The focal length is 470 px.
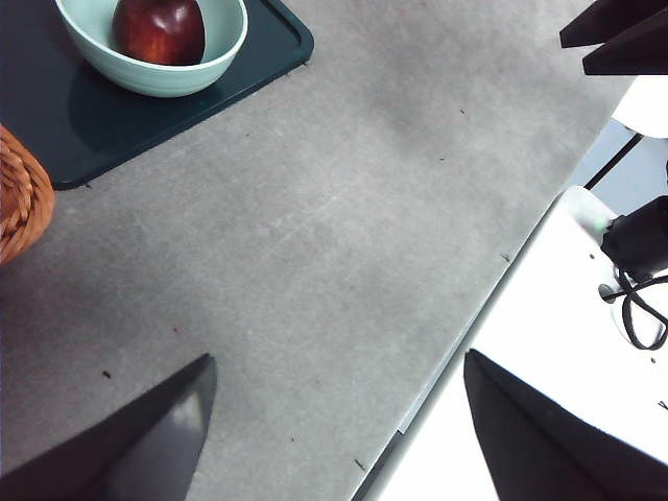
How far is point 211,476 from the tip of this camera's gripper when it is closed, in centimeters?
18.7

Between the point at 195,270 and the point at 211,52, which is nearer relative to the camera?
the point at 195,270

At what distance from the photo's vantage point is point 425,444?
32.1cm

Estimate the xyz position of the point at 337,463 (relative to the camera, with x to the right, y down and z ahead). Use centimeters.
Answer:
(-0.3, 13.2, 29.4)

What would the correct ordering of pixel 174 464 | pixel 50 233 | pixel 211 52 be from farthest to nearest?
pixel 211 52 → pixel 50 233 → pixel 174 464

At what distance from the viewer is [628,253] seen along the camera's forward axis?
44.9 cm

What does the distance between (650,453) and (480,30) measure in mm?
462

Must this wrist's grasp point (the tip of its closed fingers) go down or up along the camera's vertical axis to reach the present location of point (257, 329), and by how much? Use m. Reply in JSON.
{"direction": "down", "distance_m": 0.021}

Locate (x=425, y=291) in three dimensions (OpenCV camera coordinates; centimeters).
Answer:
(6.5, 3.2, 37.2)

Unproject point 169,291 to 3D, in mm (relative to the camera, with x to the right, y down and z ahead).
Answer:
(-108, 25, 298)

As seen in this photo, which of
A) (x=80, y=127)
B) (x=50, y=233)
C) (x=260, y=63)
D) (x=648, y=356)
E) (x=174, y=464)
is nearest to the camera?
(x=174, y=464)

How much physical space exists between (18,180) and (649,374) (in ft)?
1.63

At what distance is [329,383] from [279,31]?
0.31 m

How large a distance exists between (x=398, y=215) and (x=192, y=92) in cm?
18.3

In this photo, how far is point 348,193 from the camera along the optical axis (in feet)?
1.26

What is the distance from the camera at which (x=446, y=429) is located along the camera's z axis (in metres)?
0.33

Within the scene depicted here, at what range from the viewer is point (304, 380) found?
30.7cm

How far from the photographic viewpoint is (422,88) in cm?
47.1

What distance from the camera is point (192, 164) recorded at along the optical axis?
0.34 metres

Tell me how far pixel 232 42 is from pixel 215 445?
0.890ft

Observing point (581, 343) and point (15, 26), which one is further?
point (581, 343)

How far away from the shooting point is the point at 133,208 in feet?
1.02

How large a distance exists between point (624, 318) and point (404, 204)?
236 millimetres

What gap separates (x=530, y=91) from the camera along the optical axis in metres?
0.54

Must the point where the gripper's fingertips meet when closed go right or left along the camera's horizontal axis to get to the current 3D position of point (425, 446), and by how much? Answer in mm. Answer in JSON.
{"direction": "right", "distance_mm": 55}

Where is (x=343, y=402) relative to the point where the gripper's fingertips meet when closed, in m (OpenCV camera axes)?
(0.000, 0.070, 0.188)

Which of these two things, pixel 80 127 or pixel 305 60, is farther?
pixel 305 60
